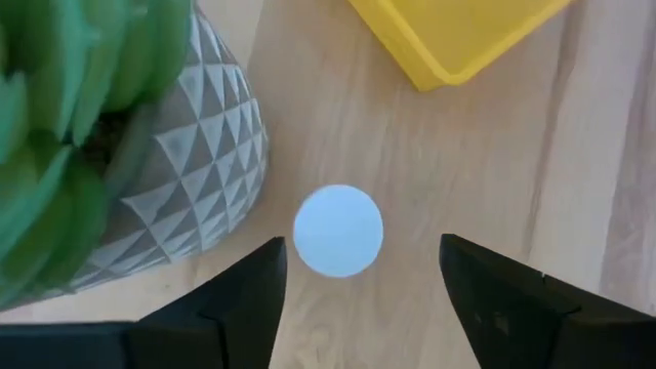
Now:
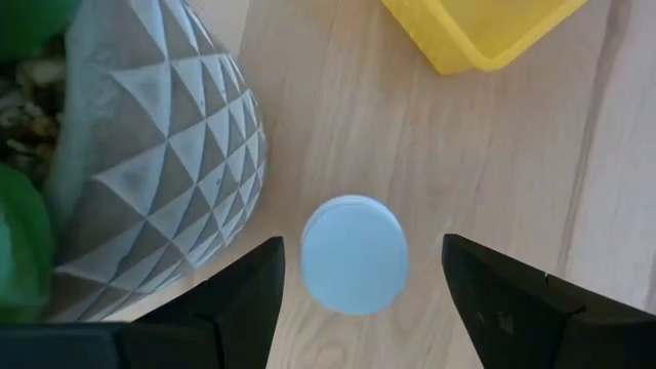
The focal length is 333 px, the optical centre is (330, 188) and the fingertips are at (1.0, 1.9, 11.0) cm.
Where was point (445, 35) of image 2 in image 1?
[417, 55]
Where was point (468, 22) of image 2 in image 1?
[436, 45]
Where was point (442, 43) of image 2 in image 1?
[416, 62]
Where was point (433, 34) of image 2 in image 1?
[408, 54]
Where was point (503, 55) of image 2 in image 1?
[466, 72]
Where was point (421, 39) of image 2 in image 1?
[401, 59]
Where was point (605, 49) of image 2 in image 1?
[558, 71]
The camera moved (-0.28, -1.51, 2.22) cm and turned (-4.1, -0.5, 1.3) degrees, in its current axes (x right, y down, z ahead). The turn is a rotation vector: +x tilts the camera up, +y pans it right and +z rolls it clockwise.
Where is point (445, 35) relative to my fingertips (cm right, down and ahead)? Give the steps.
Same point in image 1: (417, 55)
Lens distortion: small
Without the rotation = (417, 55) rotated by (4.1, 0.5, -1.3) degrees = (420, 24)
Parallax in x = 420 − 445 = -25 px
Pixels from centre = 420 − 330 = 90 px
Depth = (focal length × move right − pixels from centre × move ahead) / parallax = (333 × (-0.28) − 90 × 2.22) / (-25) = (-93.24 − 199.8) / (-25) = -293.04 / (-25) = 11.7 cm
Right of the camera = (x − centre x) × depth / focal length = (445 − 330) × 11.7 / 333 = 4.0 cm
Down from the camera = (y − centre y) × depth / focal length = (35 − 188) × 11.7 / 333 = -5.4 cm
Offset = (right, down, depth) − fingertips = (4.0, -5.4, 11.7) − (1.0, 1.9, 11.0) = (3.0, -7.3, 0.7) cm
Between the fingers? no
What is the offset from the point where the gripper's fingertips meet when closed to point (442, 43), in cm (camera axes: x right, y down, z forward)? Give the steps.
Same point in image 1: (416, 62)
Lens distortion: small
Without the rotation = (416, 62) rotated by (4.1, 0.5, -1.3) degrees = (419, 32)
Parallax in x = 419 − 442 = -23 px
Pixels from centre = 419 − 330 = 89 px
Depth = (focal length × move right − pixels from centre × move ahead) / parallax = (333 × (-0.28) − 89 × 2.22) / (-23) = (-93.24 − 197.58) / (-23) = -290.82 / (-23) = 12.6 cm
Right of the camera = (x − centre x) × depth / focal length = (442 − 330) × 12.6 / 333 = 4.2 cm
Down from the camera = (y − centre y) × depth / focal length = (43 − 188) × 12.6 / 333 = -5.5 cm
Offset = (right, down, depth) − fingertips = (4.2, -5.5, 12.6) − (1.0, 1.9, 11.0) = (3.2, -7.4, 1.6) cm
Between the fingers? no
